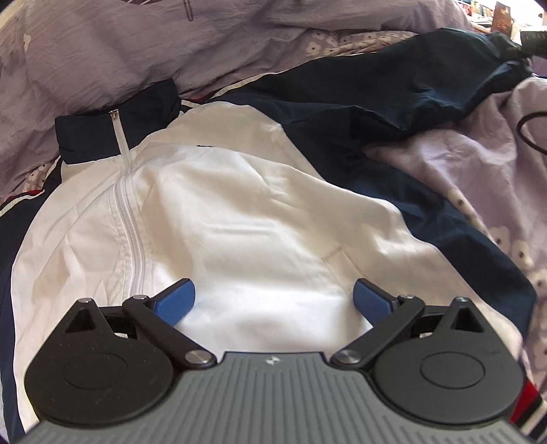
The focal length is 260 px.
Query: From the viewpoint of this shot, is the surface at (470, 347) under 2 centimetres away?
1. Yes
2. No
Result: 2
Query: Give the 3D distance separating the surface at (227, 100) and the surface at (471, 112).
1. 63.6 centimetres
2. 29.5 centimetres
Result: 2
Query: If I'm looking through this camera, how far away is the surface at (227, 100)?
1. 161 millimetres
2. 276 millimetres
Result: 2
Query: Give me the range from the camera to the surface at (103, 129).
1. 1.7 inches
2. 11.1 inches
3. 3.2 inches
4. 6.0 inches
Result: 2
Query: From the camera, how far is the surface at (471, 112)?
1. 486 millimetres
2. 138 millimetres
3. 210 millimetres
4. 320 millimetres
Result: 3
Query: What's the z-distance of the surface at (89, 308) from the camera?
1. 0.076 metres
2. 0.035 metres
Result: 1
